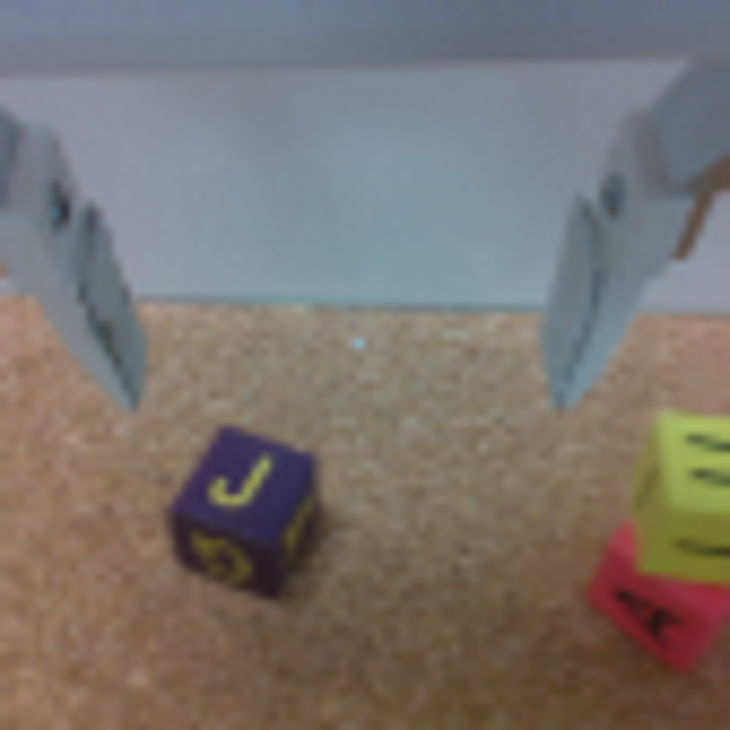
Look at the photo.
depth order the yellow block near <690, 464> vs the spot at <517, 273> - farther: The spot at <517, 273>.
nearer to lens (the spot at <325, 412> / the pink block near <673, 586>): The pink block near <673, 586>.
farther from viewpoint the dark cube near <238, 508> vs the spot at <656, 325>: The spot at <656, 325>.
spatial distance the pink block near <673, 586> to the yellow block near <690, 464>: 38 mm.
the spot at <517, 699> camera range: 270 mm.
